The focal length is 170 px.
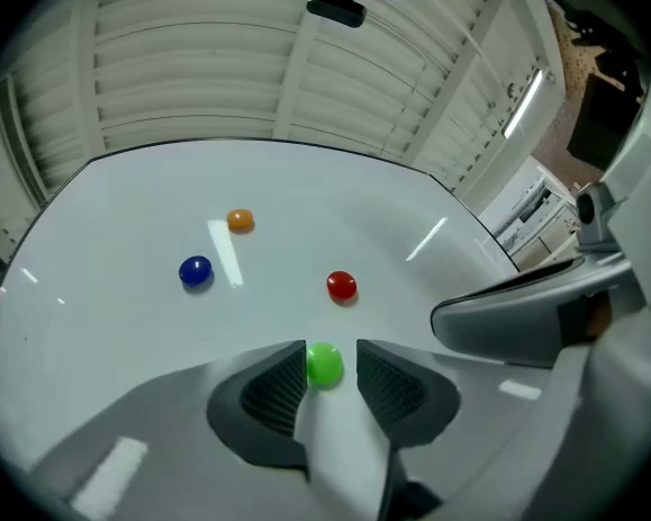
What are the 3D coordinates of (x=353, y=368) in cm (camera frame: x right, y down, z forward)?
(2.2, 8.5, 12.1)

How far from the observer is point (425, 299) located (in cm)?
18.2

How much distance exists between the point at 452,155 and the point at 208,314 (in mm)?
3000

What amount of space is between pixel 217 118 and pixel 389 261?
5.338ft

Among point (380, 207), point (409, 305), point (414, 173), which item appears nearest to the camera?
point (409, 305)

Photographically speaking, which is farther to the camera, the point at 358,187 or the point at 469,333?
the point at 358,187

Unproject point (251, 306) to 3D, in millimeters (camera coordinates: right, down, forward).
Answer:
(-60, 38, 129)

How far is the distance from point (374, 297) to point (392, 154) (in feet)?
6.858

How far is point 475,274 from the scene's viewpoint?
0.819 feet

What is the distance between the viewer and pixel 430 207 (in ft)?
1.182

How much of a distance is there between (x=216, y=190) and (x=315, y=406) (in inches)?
10.47

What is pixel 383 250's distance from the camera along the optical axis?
214 mm

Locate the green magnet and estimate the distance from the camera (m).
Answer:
(324,364), 0.112 m

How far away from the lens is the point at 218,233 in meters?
0.162

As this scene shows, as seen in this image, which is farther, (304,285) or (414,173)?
(414,173)

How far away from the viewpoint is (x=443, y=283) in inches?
8.22

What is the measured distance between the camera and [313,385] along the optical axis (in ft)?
0.349

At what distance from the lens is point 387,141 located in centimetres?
153.1
